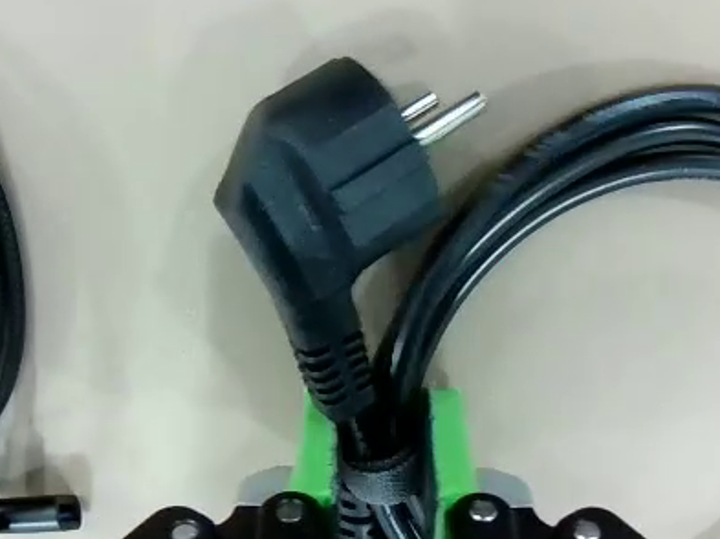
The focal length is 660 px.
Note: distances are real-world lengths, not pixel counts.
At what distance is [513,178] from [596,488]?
0.290 feet

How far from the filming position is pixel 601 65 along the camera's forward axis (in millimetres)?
134

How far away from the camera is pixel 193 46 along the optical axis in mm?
133

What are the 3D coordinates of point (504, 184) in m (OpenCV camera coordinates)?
(0.030, -0.018, 0.134)

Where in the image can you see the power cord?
(510, 213)

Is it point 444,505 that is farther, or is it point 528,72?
point 528,72

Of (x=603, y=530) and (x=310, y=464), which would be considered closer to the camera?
(x=603, y=530)

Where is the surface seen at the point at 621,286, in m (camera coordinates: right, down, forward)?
(0.061, 0.004, 0.148)

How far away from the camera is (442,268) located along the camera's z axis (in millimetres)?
138

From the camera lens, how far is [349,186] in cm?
11.0

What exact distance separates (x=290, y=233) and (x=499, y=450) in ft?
0.27

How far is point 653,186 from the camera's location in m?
0.14

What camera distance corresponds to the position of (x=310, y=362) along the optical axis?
125 millimetres

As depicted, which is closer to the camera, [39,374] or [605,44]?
[605,44]

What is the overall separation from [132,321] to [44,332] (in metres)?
0.03

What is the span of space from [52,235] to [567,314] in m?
0.12

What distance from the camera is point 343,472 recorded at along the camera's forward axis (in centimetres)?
13.5

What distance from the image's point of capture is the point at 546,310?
149 mm
